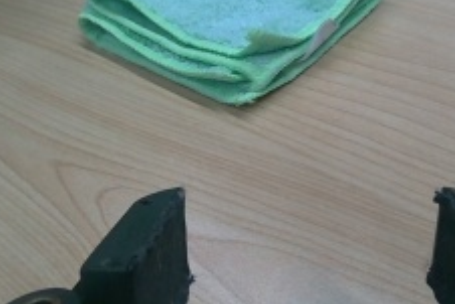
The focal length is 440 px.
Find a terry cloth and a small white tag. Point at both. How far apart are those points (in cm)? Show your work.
Terry cloth: pixel (224, 19), depth: about 21.2 cm
Small white tag: pixel (329, 27), depth: about 20.7 cm
Gap in the image plane: about 5.1 cm
Depth gap = 21.2 - 20.7 = 0.5 cm
Total distance = sqrt(gap in the image plane^2 + depth gap^2) = sqrt(5.1^2 + 0.5^2) = 5.1 cm
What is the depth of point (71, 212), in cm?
16.2
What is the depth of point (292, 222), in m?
0.15
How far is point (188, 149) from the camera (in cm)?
17.9
